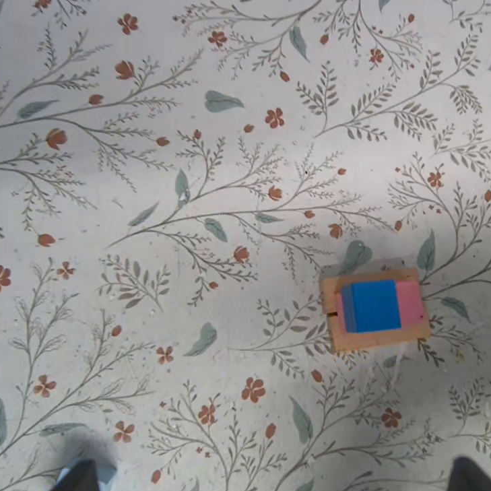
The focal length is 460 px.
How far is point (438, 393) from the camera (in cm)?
34.7
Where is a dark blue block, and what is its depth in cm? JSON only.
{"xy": [373, 314], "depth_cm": 29.3}
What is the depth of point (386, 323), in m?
0.293
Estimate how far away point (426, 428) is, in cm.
34.0
